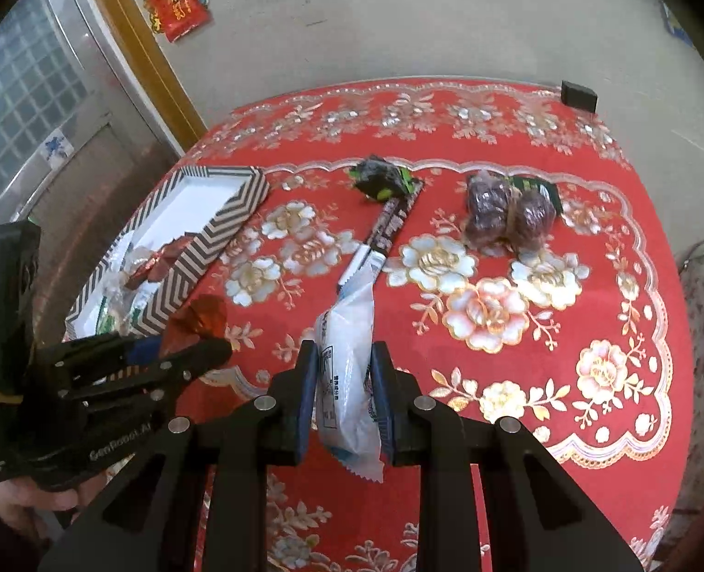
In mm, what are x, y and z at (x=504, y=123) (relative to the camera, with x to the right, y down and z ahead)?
(209, -219, 299)

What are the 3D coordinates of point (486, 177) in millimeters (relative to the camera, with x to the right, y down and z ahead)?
(105, -84, 192)

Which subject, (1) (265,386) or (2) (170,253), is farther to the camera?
(2) (170,253)

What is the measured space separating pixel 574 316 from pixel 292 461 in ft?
0.67

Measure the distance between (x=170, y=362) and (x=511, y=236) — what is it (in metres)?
0.24

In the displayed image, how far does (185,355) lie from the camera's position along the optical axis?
131 millimetres

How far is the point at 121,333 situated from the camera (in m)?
0.23

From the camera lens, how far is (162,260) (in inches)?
10.00

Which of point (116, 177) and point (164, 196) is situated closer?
point (164, 196)

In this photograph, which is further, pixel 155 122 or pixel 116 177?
pixel 155 122

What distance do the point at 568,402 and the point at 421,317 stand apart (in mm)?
124

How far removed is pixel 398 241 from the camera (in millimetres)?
237

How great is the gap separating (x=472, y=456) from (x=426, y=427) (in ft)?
0.06

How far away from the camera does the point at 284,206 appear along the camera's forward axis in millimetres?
300

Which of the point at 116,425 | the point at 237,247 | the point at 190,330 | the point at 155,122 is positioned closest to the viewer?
the point at 116,425

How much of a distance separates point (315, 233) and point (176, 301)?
158mm

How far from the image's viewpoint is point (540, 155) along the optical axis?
0.25 m

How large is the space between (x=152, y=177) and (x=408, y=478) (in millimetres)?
884

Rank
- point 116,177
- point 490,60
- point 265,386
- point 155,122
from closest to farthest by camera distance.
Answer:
point 265,386 → point 490,60 → point 116,177 → point 155,122

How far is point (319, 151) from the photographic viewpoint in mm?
348

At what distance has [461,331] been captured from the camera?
183 mm

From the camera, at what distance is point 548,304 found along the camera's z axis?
173mm

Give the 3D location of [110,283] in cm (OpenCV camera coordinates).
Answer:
(-30.7, -0.3, 26.5)
